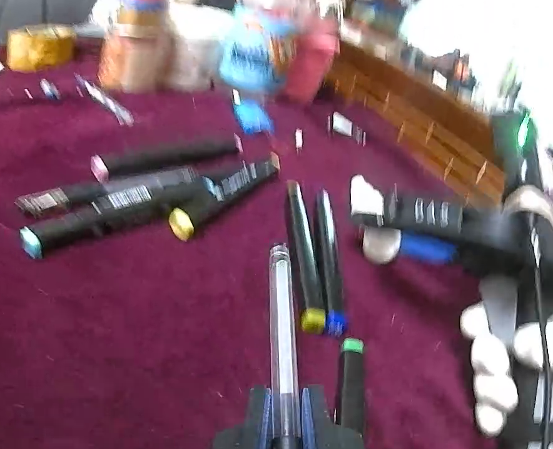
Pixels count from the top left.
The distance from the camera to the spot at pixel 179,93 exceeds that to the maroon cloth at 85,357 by 31.3 centimetres.
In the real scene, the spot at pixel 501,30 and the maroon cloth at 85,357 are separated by 139.1 centimetres, point to point.
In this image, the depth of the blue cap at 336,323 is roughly 22.1 centimetres.
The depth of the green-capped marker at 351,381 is 18.9 centimetres.
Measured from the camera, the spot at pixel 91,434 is 12.9 centimetres away.
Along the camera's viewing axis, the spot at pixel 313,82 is 57.6 centimetres out.
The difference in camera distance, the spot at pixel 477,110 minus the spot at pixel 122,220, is 68.8 centimetres.
